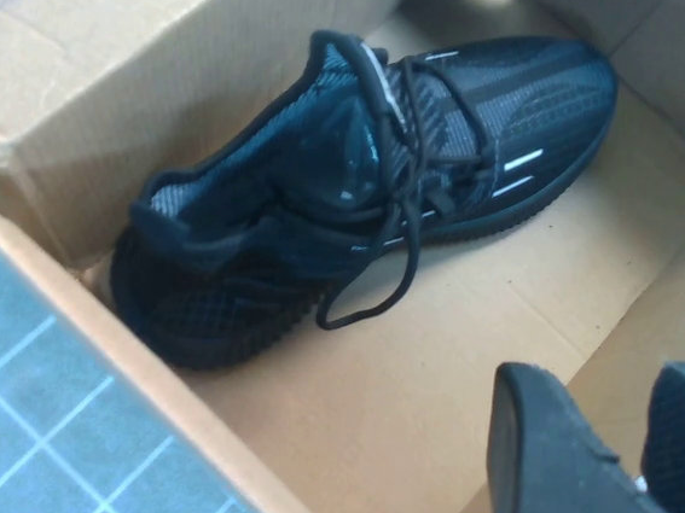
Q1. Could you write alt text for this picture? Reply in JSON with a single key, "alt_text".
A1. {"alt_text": "A black lace-up sneaker lying in an open cardboard box, with dark gripper fingers at the lower right and a green grid-lined mat at the lower left."}

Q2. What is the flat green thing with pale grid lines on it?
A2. It looks like a cutting mat or a similar gridded surface.

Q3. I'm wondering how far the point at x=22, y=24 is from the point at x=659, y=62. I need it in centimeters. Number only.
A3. 31.7

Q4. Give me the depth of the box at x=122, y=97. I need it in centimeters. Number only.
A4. 26.3

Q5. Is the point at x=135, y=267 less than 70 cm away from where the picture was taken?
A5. Yes.

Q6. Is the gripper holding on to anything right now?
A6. No, the gripper doesn't appear to be holding anything.

